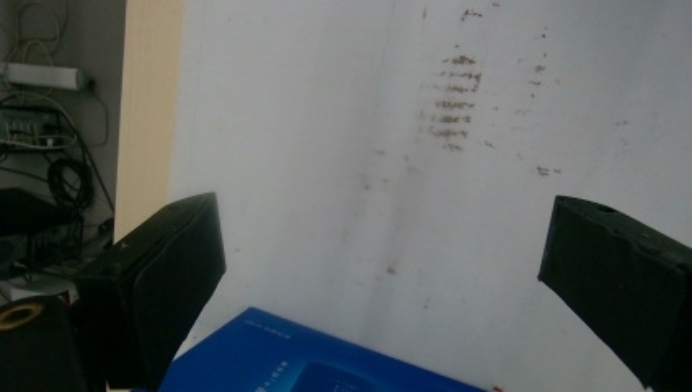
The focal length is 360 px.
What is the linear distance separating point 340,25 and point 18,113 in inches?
59.33

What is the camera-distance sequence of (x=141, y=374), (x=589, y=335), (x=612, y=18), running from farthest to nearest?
(x=589, y=335)
(x=612, y=18)
(x=141, y=374)

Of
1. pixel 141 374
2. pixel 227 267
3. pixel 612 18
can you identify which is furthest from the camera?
pixel 227 267

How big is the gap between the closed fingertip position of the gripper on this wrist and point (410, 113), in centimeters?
19.3

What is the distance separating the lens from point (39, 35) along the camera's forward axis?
1.314 meters

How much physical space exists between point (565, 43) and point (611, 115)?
0.197 feet

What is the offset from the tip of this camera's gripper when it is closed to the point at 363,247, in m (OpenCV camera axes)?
(0.005, 0.038, 0.200)

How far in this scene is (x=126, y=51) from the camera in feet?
1.251

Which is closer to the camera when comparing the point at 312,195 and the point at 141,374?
the point at 141,374

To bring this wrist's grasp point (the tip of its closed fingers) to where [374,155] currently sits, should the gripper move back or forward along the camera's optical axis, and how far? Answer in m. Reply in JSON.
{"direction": "forward", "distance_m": 0.187}

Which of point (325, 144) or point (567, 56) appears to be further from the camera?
point (325, 144)

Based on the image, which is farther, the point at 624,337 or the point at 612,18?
the point at 612,18

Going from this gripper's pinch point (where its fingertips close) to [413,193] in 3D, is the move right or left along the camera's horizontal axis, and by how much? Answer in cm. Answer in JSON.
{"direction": "right", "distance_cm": 4.6}

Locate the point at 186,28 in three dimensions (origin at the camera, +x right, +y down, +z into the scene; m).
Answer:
(-0.153, -0.161, 0.338)

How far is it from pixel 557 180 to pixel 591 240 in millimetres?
217

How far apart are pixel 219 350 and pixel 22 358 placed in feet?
0.864

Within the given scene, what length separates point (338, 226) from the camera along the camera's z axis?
318 millimetres

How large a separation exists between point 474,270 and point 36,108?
1.626 metres

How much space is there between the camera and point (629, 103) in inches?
9.57

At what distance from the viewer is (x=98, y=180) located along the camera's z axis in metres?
1.312

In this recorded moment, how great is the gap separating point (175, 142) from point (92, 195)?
1.228 m

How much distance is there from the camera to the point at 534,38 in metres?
0.254

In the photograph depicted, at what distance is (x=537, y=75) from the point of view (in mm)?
257

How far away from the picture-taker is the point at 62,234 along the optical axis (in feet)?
4.260

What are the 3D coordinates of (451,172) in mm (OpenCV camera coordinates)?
(84, -19, 283)

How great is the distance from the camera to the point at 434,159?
0.938ft

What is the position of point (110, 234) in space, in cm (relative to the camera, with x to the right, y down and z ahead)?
(-88.3, 14.2, 131.5)
